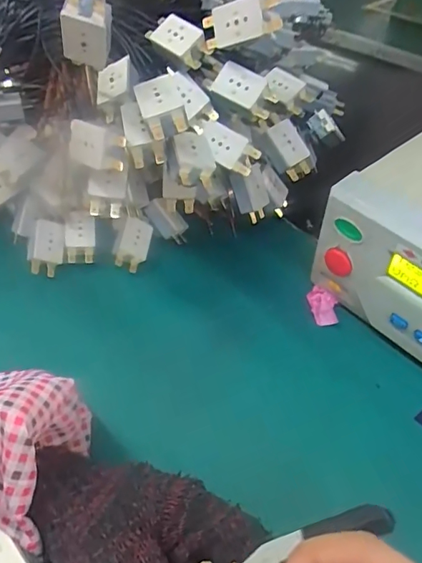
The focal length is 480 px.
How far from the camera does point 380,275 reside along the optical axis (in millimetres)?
358

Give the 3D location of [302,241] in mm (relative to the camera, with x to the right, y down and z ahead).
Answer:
(91, -40, 477)

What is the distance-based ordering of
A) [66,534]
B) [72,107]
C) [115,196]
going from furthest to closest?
[72,107], [115,196], [66,534]

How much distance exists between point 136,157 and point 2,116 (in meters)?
0.20

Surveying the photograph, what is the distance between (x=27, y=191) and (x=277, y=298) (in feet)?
0.81

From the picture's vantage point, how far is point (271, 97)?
382 millimetres

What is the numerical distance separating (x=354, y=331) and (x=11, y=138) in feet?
1.18

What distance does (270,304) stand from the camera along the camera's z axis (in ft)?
1.40

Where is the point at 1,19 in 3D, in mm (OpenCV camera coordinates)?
(-188, -234, 422)

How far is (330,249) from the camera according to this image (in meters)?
0.38

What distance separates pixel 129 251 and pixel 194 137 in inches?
5.23

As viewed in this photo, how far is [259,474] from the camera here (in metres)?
0.38

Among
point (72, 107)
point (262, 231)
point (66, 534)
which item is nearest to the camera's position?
point (66, 534)

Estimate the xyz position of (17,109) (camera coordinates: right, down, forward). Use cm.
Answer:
(-18.1, -16.1, 43.9)

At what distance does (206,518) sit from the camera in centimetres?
23.2

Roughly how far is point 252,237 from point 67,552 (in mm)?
327

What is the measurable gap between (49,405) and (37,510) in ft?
0.17

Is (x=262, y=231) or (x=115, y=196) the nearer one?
(x=115, y=196)

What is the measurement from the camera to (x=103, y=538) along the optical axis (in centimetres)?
21.8

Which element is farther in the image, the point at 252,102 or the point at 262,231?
the point at 262,231

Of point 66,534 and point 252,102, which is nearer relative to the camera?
point 66,534

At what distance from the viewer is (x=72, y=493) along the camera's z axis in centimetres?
23.9

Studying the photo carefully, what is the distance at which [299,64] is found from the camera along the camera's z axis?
1.751ft
